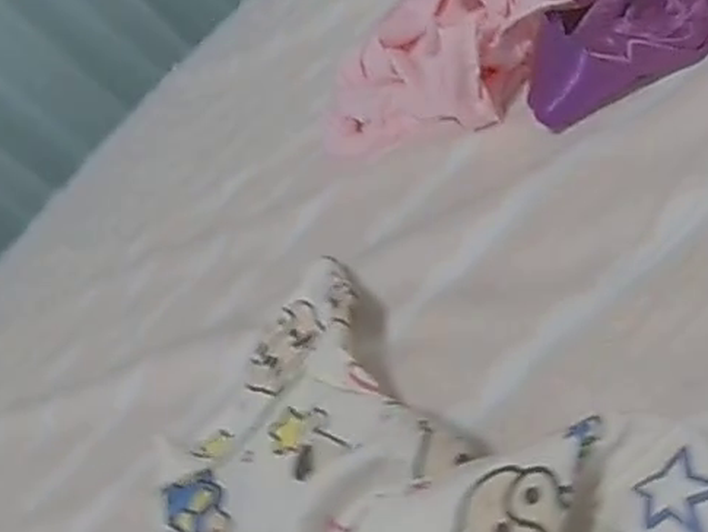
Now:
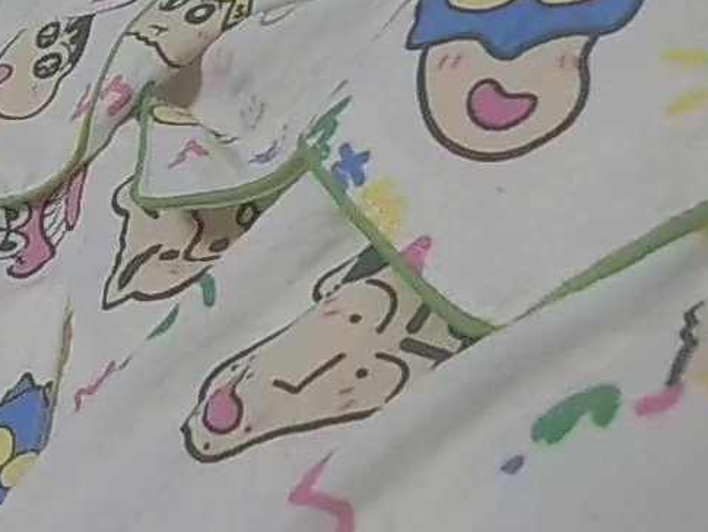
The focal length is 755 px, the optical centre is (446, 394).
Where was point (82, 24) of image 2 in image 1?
out of view
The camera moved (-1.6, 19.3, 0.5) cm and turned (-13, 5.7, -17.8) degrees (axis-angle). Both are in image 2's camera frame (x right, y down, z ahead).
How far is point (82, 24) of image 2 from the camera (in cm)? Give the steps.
Match in image 1: out of view, so can't triangulate
Depth ~ 21.9 cm
